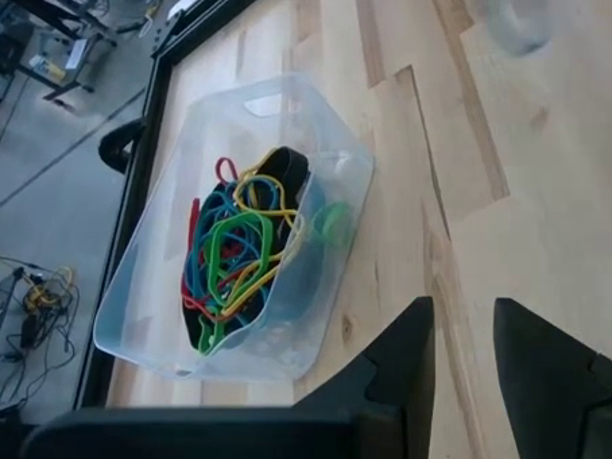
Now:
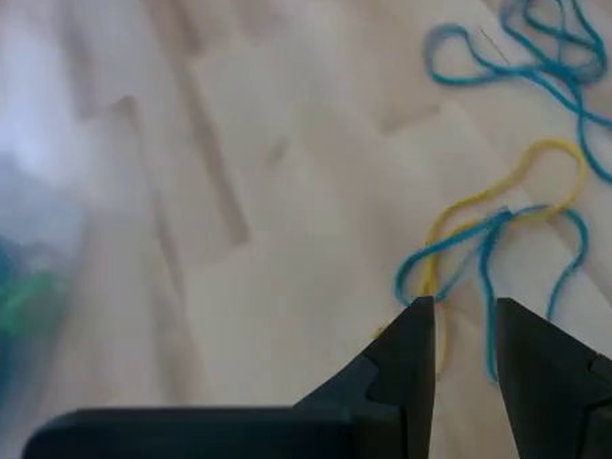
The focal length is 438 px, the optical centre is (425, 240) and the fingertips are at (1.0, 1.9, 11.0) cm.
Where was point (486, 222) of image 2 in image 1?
out of view
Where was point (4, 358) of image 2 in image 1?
[320, 261]
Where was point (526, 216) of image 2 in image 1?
out of view
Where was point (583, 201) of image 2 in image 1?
out of view
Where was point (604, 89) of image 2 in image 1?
out of view
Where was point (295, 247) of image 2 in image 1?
[553, 208]
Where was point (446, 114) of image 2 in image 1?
out of view
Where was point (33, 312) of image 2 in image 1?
[336, 231]
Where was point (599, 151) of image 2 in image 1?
out of view
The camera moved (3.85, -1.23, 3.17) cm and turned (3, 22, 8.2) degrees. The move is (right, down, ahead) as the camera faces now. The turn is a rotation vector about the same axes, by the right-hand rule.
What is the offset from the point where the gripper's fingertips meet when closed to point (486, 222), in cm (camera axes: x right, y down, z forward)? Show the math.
Same point in image 1: out of view, so can't triangulate
Depth by eye ~ 20.2 cm
Right of the camera = (x - centre x) * depth / focal length = (486 - 425) * 20.2 / 438 = 2.8 cm
Down from the camera = (y - centre y) * depth / focal length = (222 - 240) * 20.2 / 438 = -0.8 cm
Offset = (right, down, depth) - fingertips = (2.8, -0.8, 20.2) - (1.0, 1.9, 11.0) = (1.8, -2.7, 9.2) cm
Would closing now pinch that exact spot? no
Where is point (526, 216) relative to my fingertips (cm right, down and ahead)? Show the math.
Same point in image 1: out of view, so can't triangulate
Depth by eye ~ 19.9 cm
Right of the camera = (x - centre x) * depth / focal length = (526 - 425) * 19.9 / 438 = 4.6 cm
Down from the camera = (y - centre y) * depth / focal length = (216 - 240) * 19.9 / 438 = -1.1 cm
Offset = (right, down, depth) - fingertips = (4.6, -1.1, 19.9) - (1.0, 1.9, 11.0) = (3.6, -3.0, 8.9) cm
Would closing now pinch that exact spot? no
